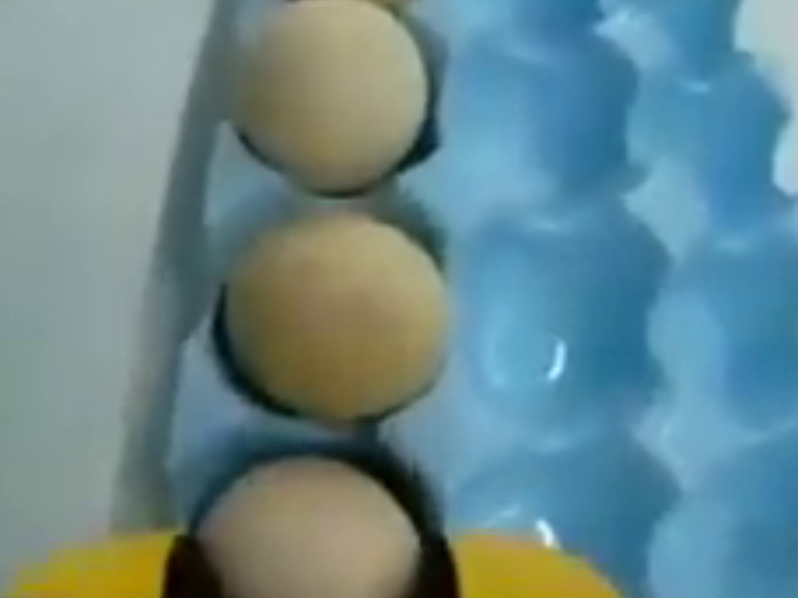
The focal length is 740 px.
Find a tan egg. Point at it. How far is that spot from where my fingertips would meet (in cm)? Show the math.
Where the fingertips would meet: at (371, 492), depth ≈ 12.8 cm
Tan egg: at (337, 302), depth ≈ 12.0 cm
Forward = object depth − fingertip depth = 12.0 − 12.8 = -0.8 cm
Right of the fingertips ≈ -0.7 cm
Down from the fingertips ≈ -3.7 cm
Total distance = √(forward² + right² + down²) = √((-0.8)² + (-0.7)² + (-3.7)²) = 3.8 cm
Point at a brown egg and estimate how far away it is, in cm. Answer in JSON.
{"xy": [313, 554], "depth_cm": 10.1}
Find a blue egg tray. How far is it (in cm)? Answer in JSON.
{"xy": [631, 407], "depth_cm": 12.8}
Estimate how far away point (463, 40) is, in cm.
16.3
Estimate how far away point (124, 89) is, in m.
0.201
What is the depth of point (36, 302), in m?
0.169
